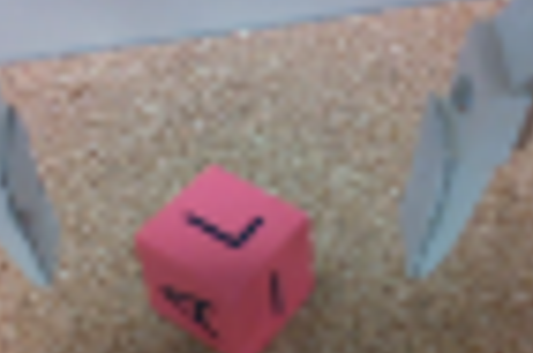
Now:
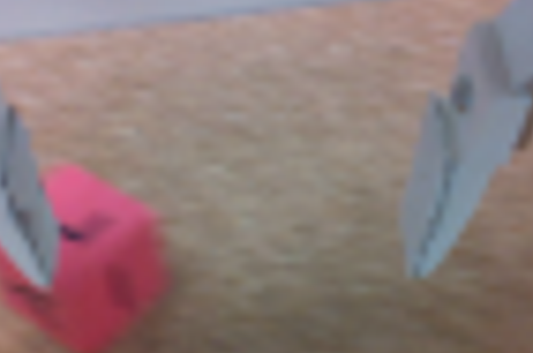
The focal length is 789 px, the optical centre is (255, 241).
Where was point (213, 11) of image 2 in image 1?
[333, 14]
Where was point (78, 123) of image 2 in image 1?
[206, 129]
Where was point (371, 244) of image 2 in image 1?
[522, 248]
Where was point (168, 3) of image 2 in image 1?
[288, 7]
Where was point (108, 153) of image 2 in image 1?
[239, 158]
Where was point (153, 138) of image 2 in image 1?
[283, 143]
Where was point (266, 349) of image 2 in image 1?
out of view
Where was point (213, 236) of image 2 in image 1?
[354, 241]
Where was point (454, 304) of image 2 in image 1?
out of view
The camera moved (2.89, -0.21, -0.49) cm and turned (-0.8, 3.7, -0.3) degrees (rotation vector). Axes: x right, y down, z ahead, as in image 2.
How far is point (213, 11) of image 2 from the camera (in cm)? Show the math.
Match in image 1: (333, 14)
Lens distortion: small
Corrected for the turn = (333, 14) rotated by (0.8, -3.7, 0.3) degrees = (283, 3)
Disparity in x = 283 - 213 = 70 px
Pixels from centre = 283 - 255 = 28 px
Depth = (focal length * move right - pixels from centre * move ahead) / disparity = (789 * 2.89 - 28 * (-0.49)) / 70 = (2280.21 - (-13.72)) / 70 = 2293.93 / 70 = 32.8 cm
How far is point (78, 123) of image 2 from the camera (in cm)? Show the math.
Match in image 1: (206, 129)
Lens distortion: small
Corrected for the turn = (206, 129) rotated by (0.8, -3.7, 0.3) degrees = (155, 117)
Disparity in x = 155 - 78 = 77 px
Pixels from centre = 155 - 255 = -100 px
Depth = (focal length * move right - pixels from centre * move ahead) / disparity = (789 * 2.89 - (-100) * (-0.49)) / 77 = (2280.21 - 49) / 77 = 2231.21 / 77 = 29.0 cm
